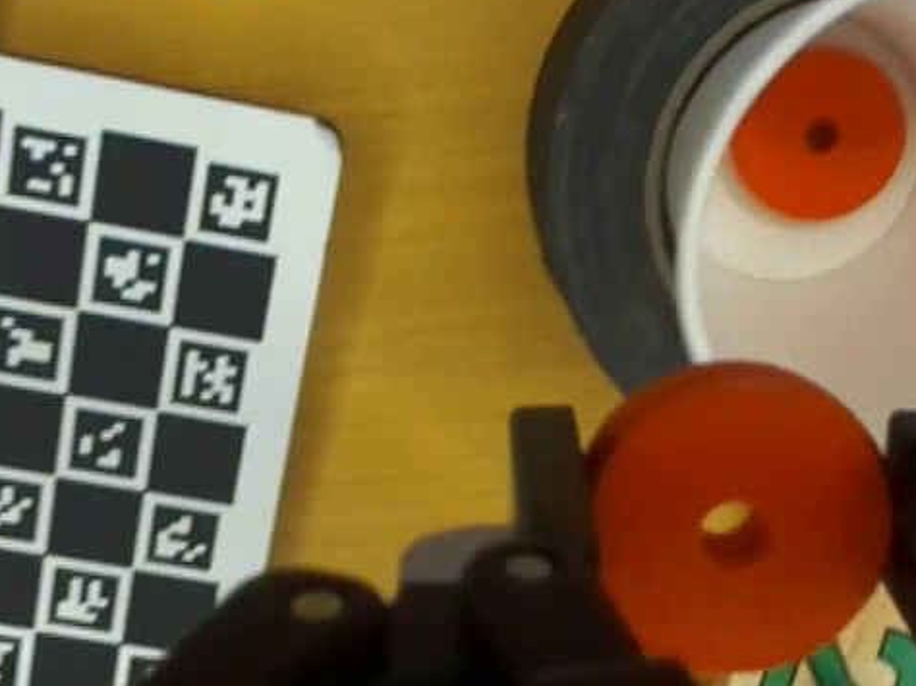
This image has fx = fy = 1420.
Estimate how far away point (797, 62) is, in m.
0.292
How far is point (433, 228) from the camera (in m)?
0.321
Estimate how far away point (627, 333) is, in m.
0.278
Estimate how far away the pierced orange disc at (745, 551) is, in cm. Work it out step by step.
Actual size ~ 3.6 cm
Edges: (724, 363), (759, 666)
Apparent size = sqrt((759 - 724)**2 + (666 - 363)**2) = 305 px
Distance from the camera = focal length * actual size / apparent size = 1420 * 3.6 / 305 = 16.8 cm
